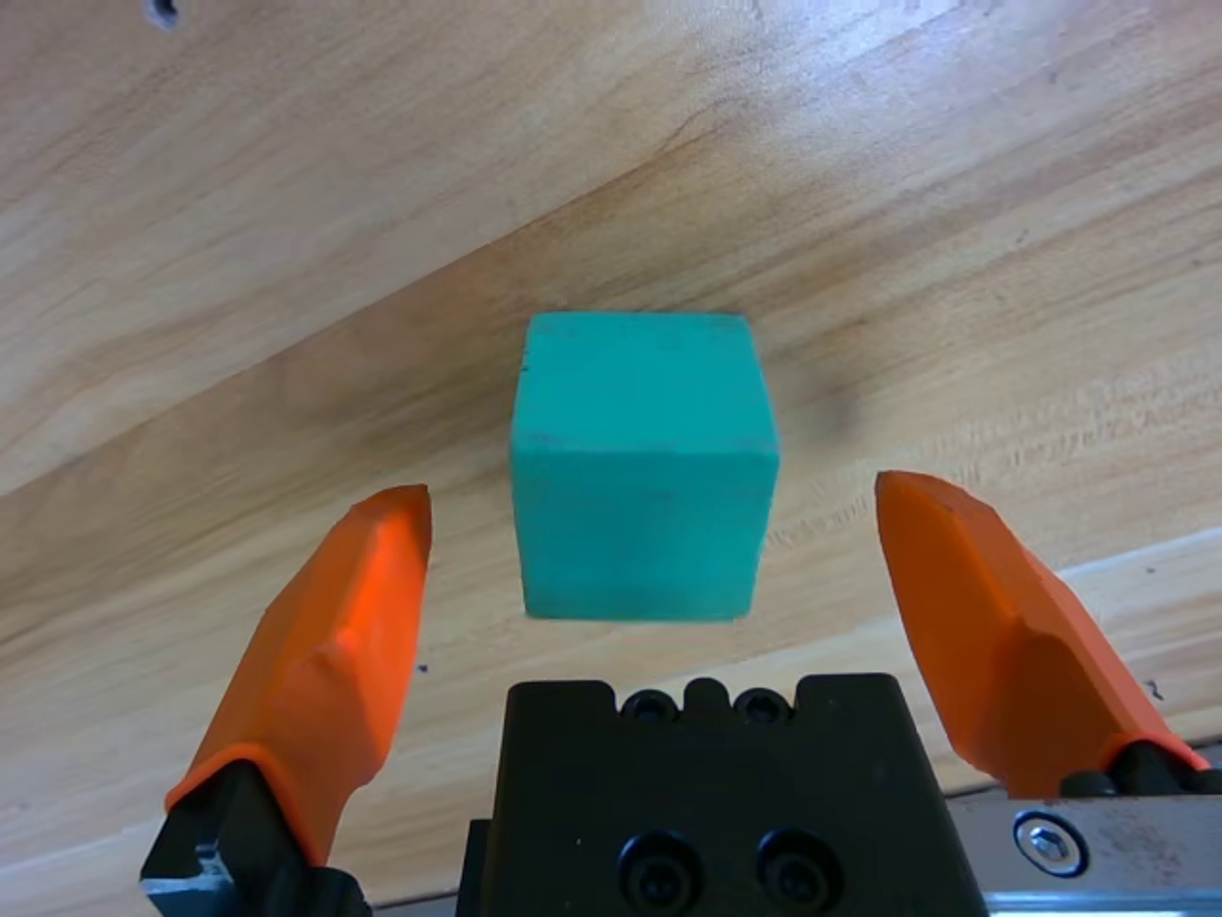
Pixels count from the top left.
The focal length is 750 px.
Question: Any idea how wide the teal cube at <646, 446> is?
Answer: Around 39 mm.

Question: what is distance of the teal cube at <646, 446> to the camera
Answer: Around 111 mm.

